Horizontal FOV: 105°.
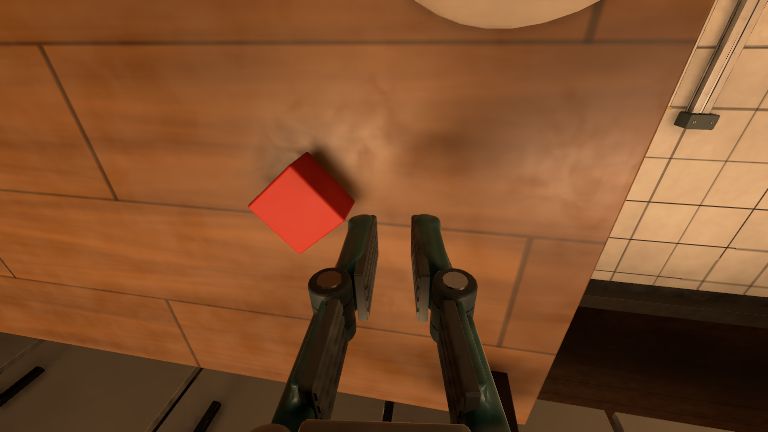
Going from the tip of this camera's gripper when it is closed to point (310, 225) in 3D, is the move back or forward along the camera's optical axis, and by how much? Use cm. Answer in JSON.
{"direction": "forward", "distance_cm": 6.7}

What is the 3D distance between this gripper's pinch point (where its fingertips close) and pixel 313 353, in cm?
6.4

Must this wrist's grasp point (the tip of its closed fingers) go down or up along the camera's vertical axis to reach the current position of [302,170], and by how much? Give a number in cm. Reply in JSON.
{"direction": "up", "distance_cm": 4.6}

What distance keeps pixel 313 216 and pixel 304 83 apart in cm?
8.4

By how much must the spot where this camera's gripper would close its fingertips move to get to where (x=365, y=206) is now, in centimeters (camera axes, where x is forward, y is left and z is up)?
(8.7, 1.8, 2.4)

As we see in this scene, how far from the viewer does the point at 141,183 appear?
24.8 centimetres

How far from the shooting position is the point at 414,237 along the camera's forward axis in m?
0.128

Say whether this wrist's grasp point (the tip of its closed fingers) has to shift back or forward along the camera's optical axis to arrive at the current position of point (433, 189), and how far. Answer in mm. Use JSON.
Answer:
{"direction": "forward", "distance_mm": 71}

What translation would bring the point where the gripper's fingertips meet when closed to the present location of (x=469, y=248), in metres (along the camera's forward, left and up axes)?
(0.089, -0.060, -0.008)

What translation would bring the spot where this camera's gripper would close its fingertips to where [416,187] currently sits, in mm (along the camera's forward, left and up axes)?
(72, -18, 37)

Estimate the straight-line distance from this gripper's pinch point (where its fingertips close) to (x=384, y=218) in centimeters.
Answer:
9.1

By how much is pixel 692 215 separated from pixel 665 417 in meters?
1.216

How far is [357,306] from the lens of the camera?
0.370 feet

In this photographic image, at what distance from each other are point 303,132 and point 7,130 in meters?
0.260

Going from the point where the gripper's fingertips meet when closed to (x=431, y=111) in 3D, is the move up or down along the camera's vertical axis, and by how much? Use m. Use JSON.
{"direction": "up", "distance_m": 0.081}

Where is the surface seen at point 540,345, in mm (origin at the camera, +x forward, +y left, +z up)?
(261, -138, -114)

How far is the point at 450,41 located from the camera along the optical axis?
162 millimetres

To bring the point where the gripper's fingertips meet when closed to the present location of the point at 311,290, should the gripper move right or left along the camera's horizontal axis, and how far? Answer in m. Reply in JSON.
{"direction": "left", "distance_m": 0.028}

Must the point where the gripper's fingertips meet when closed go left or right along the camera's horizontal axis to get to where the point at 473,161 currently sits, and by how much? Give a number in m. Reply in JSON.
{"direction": "right", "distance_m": 0.054}

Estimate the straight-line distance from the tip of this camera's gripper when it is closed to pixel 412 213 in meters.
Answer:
0.087
